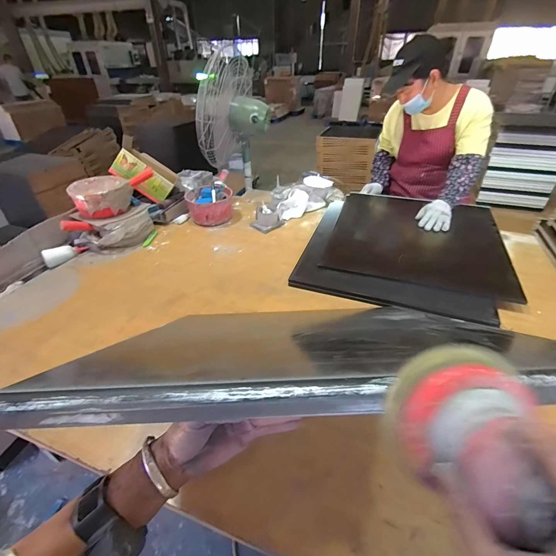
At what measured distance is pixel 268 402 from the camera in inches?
9.43

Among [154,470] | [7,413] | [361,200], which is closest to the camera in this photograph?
[7,413]

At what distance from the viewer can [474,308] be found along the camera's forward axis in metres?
0.805

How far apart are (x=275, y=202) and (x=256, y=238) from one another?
21.6 centimetres

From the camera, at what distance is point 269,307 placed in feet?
2.847

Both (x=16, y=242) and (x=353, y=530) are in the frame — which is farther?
(x=16, y=242)

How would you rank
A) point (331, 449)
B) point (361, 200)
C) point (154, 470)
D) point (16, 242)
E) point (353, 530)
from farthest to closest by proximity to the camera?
point (361, 200), point (16, 242), point (331, 449), point (353, 530), point (154, 470)

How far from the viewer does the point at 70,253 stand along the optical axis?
110.5 centimetres

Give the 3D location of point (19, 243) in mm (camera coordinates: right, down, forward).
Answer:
(-860, -114, 993)

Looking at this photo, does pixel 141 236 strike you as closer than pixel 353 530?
No

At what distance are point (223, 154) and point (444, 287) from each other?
1198 mm

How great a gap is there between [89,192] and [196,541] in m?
1.311

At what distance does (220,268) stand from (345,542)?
780mm

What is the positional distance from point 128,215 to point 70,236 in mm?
207

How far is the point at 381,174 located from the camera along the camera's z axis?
1495 millimetres

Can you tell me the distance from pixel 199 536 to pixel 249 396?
1.177 metres

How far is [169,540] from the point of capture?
3.349 ft

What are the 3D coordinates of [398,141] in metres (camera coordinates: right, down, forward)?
(0.568, -0.641, 1.402)

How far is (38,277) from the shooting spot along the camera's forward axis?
3.379 feet

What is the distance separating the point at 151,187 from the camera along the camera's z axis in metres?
1.252

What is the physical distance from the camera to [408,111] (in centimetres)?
129.3

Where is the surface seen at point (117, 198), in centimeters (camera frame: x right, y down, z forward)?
(-60.5, -29.9, 112.6)

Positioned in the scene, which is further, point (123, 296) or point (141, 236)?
point (141, 236)
